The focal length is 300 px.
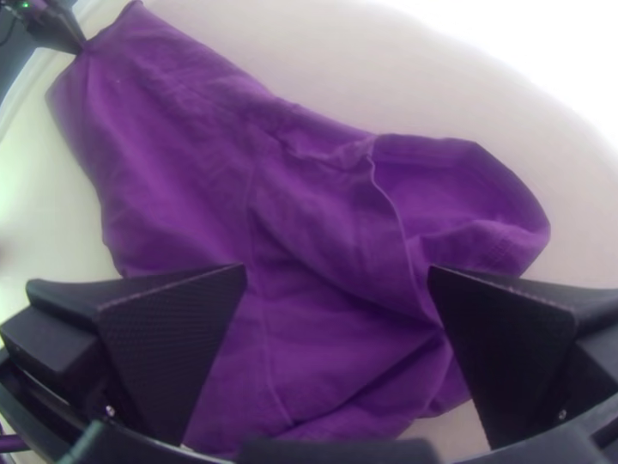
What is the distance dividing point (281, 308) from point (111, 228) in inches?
4.97

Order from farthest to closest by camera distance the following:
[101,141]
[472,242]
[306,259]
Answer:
1. [101,141]
2. [306,259]
3. [472,242]

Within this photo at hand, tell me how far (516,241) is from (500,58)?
0.178 metres

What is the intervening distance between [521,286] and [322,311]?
100 millimetres

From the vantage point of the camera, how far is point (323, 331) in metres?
0.139

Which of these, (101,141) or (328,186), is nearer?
(328,186)

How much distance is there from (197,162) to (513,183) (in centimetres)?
18.0

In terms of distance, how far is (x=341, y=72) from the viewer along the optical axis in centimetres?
20.2

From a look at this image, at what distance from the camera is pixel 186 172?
168 millimetres

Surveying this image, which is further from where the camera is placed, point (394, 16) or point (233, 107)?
point (394, 16)

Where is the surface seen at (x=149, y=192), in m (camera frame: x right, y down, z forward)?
(-0.099, -0.022, 0.162)

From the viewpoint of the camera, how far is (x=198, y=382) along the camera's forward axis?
0.256 ft

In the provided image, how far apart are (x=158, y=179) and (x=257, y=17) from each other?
19.9cm

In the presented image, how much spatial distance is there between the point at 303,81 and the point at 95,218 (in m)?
0.223

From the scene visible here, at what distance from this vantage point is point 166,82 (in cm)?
18.6

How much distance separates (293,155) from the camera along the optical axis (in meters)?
0.154

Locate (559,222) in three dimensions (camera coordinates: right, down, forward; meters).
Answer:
(0.166, 0.000, 0.145)

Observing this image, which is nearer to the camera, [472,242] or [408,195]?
[472,242]

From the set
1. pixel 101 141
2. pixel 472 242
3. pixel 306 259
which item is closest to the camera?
pixel 472 242

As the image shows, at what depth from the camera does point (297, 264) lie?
0.489ft

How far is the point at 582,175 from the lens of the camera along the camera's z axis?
0.146 metres

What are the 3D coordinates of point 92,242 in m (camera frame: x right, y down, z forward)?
(-0.199, 0.017, 0.217)

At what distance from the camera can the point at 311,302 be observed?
145 mm
